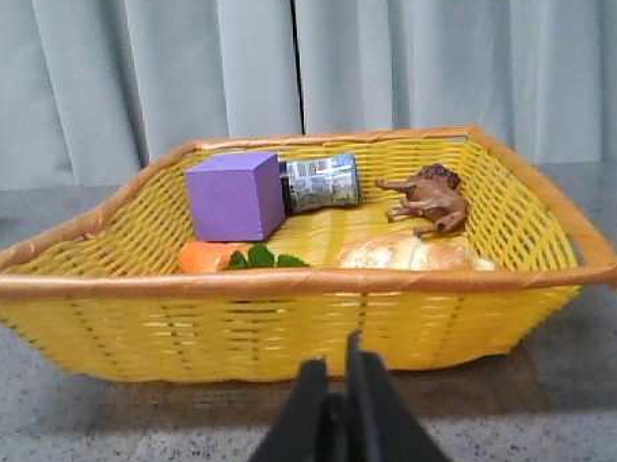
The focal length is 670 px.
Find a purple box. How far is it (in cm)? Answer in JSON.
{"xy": [235, 190], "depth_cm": 51.8}
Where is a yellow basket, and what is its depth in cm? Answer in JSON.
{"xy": [94, 289], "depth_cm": 27.3}
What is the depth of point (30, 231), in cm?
64.1
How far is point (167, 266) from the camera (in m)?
0.476
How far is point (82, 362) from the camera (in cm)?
30.8
